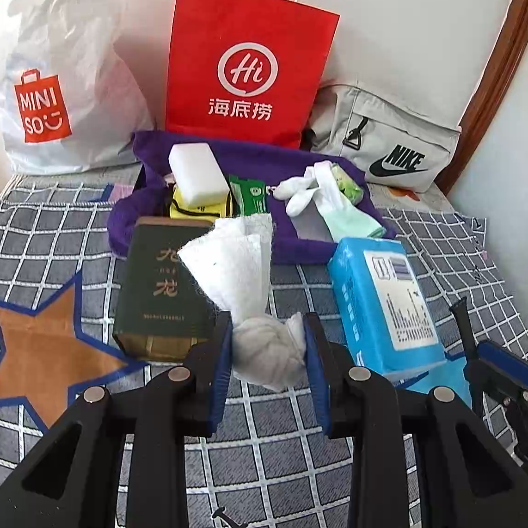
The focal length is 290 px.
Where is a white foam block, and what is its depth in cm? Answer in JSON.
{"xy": [201, 182], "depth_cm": 31.2}
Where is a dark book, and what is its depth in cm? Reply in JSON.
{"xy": [162, 311], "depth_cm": 19.5}
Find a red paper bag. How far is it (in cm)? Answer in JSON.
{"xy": [248, 57], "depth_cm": 32.8}
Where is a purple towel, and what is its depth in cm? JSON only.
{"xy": [245, 159], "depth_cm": 43.6}
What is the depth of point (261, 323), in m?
0.11
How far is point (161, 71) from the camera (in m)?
0.40
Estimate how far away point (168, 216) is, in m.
0.30
